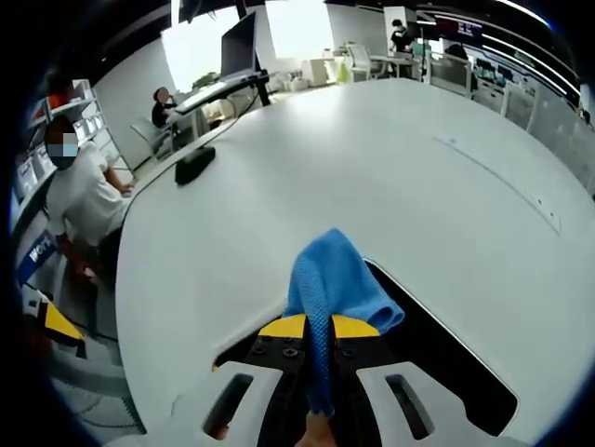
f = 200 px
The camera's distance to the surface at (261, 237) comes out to one hundred eighty-seven millimetres.
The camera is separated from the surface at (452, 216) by one hundred sixty-seven millimetres.
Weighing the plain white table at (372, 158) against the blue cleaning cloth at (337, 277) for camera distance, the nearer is the blue cleaning cloth.
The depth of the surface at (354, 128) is three hundred six millimetres.
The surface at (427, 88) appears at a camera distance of five hundred thirty-five millimetres.
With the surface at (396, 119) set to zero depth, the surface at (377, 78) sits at two thousand one hundred ninety-six millimetres.
